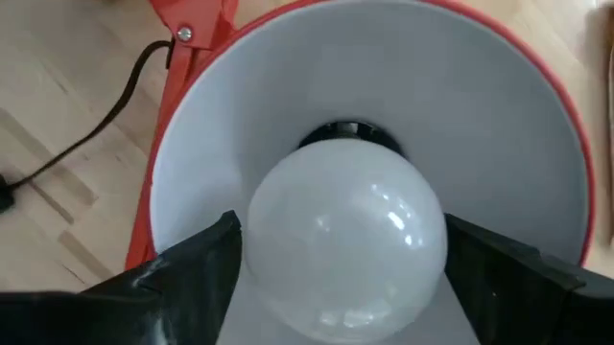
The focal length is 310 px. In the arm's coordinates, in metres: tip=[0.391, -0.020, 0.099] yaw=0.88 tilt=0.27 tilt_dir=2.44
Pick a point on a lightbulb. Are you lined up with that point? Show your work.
Lightbulb: pixel (346, 239)
Where the gripper would land: (341, 227)
Gap right in the image ≈ -0.002 m
Gap up in the image ≈ 0.004 m
Image right, in the arm's axes = (cos(yaw), sin(yaw)) = (cos(0.88), sin(0.88)) = (0.637, 0.771)
Image up, in the arm's axes = (-sin(yaw), cos(yaw)) = (-0.771, 0.637)
Move = gap right × image right + gap up × image up = -0.002 × (0.637, 0.771) + 0.004 × (-0.771, 0.637) = (-0.004, 0.001) m
New position = tip + move = (0.391, -0.020) + (-0.004, 0.001) = (0.387, -0.019) m
Distance to move = √((-0.004)² + 0.001²) = 0.004 m
Lined up (within 0.02 m)? 0.004 < 0.02, so yes
